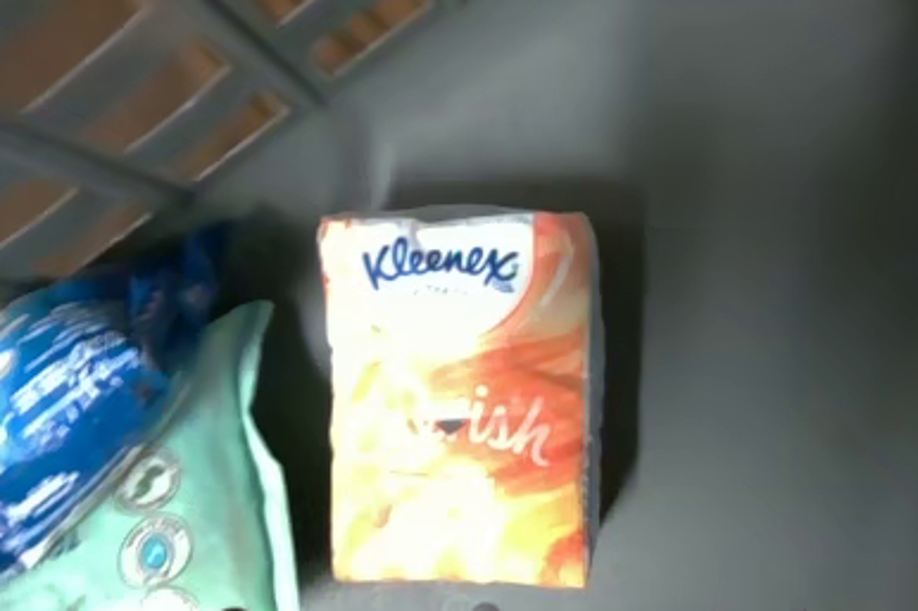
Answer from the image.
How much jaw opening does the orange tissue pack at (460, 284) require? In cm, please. 5.3 cm.
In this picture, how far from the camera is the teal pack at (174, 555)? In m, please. 0.151 m.
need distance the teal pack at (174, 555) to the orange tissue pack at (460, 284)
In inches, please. 3.0 in.
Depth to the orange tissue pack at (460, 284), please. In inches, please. 5.9 in.
